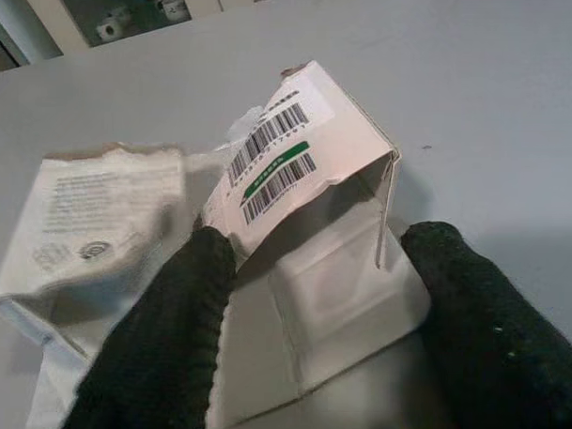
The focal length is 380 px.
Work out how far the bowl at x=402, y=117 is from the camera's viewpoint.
Bowl not found
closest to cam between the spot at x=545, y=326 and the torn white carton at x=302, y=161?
The spot at x=545, y=326
